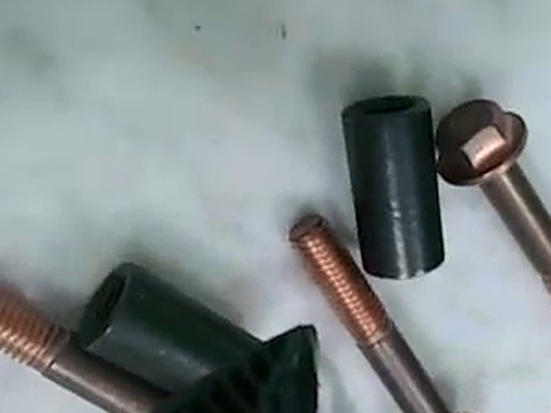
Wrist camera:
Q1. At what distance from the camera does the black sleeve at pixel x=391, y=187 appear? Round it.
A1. ~0.16 metres

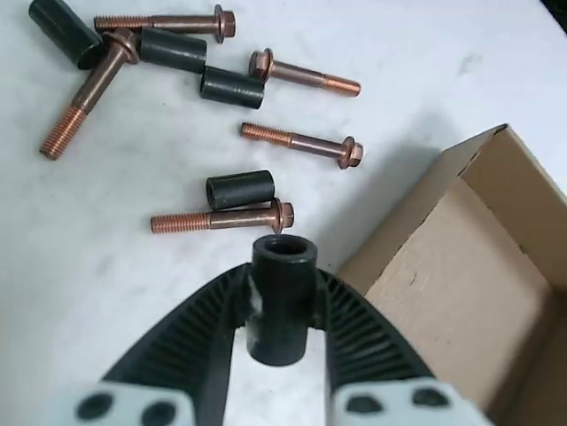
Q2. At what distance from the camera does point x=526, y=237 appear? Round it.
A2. ~0.27 metres

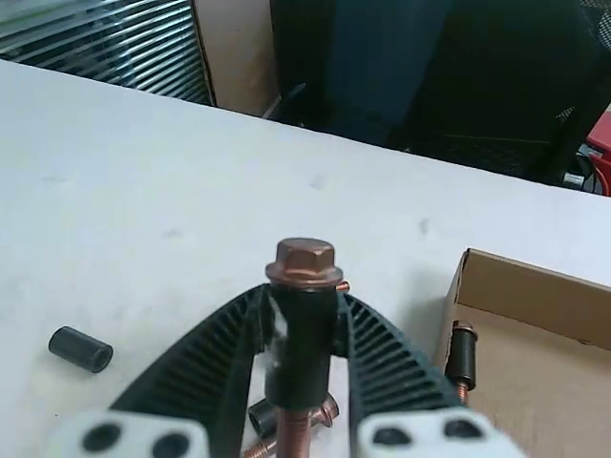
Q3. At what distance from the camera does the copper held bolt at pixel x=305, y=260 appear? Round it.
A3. ~0.12 metres

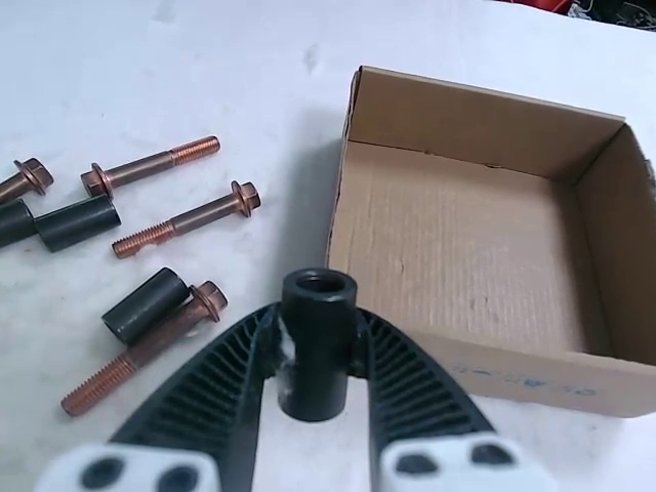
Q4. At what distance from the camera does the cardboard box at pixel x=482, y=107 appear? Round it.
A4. ~0.25 metres

